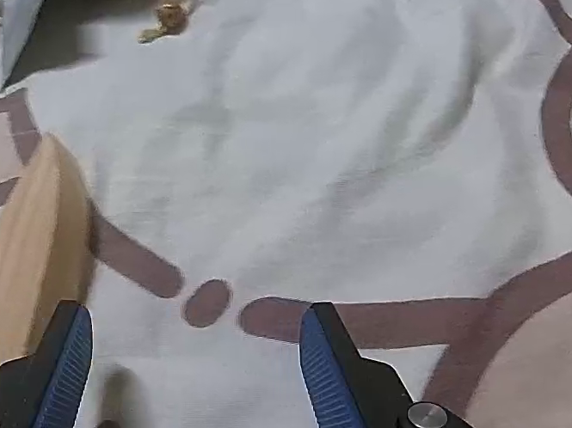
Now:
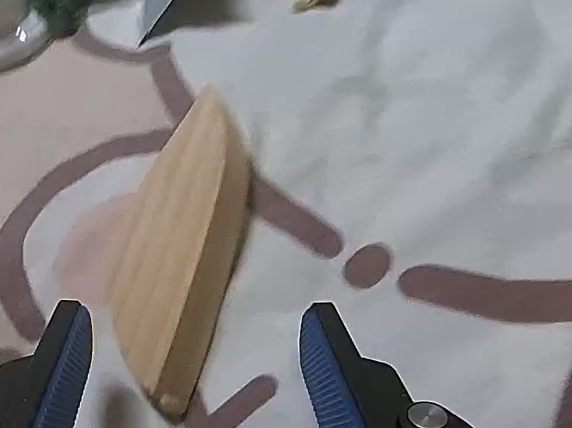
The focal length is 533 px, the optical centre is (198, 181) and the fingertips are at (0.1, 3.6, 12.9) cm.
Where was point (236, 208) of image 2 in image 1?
[77, 254]
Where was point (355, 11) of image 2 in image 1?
[201, 35]
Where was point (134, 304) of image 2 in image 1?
out of view
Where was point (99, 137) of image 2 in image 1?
out of view
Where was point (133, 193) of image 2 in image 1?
out of view
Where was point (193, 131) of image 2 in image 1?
[32, 181]
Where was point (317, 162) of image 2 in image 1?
[159, 198]
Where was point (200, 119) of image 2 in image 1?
[39, 166]
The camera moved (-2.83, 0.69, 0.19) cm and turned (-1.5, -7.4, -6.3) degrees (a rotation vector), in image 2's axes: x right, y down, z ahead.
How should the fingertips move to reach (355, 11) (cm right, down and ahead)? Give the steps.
In image 1: (201, 35)
Lens distortion: too large to triangulate
Estimated depth ≈ 19.6 cm
Right of the camera ≈ 6.2 cm
Down from the camera ≈ -6.7 cm
Offset = (right, down, depth) − fingertips = (6.2, -6.7, 19.6) − (0.1, 3.6, 12.9) = (6.1, -10.3, 6.7) cm
Would closing now pinch that exact spot? no
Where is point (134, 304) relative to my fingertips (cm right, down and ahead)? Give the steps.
In image 1: out of view, so can't triangulate
Estimated depth ≈ 13.3 cm
Right of the camera = (x − centre x) × depth / focal length = (134 − 198) × 13.3 / 533 = -1.6 cm
Down from the camera = (y − centre y) × depth / focal length = (304 − 181) × 13.3 / 533 = 3.1 cm
Offset = (right, down, depth) − fingertips = (-1.6, 3.1, 13.3) − (0.1, 3.6, 12.9) = (-1.7, -0.5, 0.4) cm
Would closing now pinch that exact spot? yes
